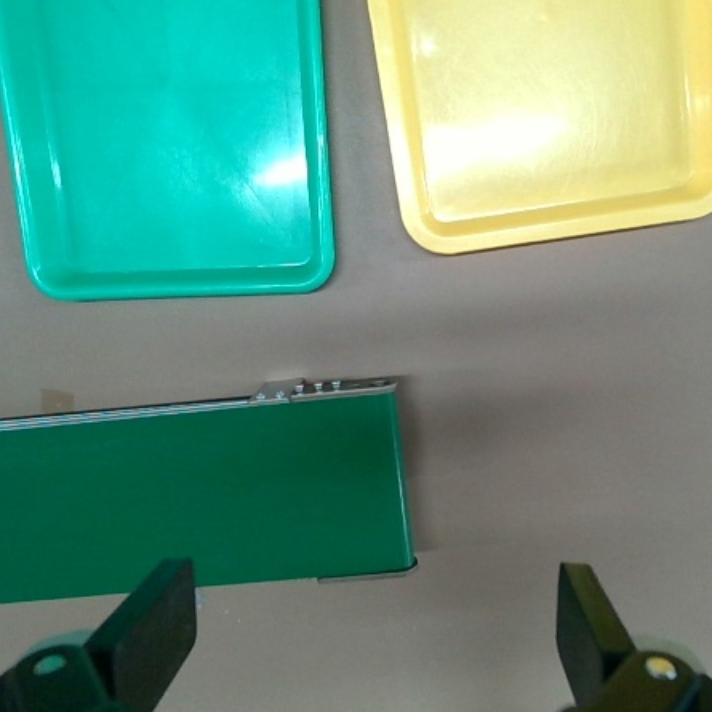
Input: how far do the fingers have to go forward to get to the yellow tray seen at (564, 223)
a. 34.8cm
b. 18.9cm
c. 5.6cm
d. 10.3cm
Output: a. 34.8cm
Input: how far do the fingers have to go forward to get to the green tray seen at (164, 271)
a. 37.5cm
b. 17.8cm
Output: a. 37.5cm
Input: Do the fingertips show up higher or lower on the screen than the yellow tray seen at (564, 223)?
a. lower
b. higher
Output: a. lower
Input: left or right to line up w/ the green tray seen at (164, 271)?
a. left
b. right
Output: a. left
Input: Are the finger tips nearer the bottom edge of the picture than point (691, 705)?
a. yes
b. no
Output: b. no
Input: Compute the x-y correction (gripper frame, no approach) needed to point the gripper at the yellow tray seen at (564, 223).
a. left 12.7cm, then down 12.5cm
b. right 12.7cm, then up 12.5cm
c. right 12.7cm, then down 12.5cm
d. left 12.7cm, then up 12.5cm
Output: b. right 12.7cm, then up 12.5cm
